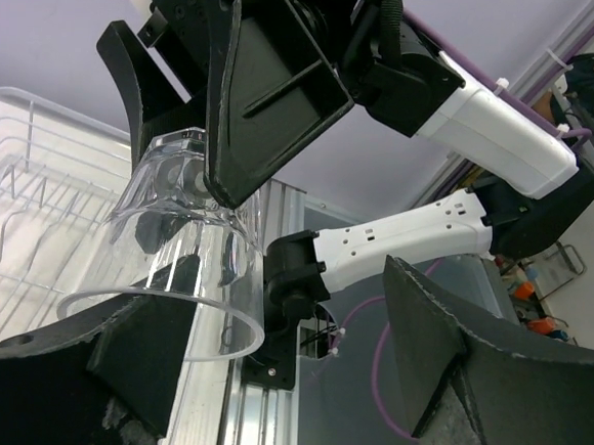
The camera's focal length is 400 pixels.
Q: the surface at <62, 243> further from lens than the surface at <32, 391>
A: Yes
Q: Find the depth of the surface at <481, 230>. No need to be exact. Don't use digits.
A: Forty-two centimetres
Q: What is the distance between the camera and the surface at <311, 104>? No need to be exact. Don't use digits.
A: Eighteen centimetres
Q: Which is further off, the surface at <567, 65> or the surface at <484, 307>?
A: The surface at <484, 307>
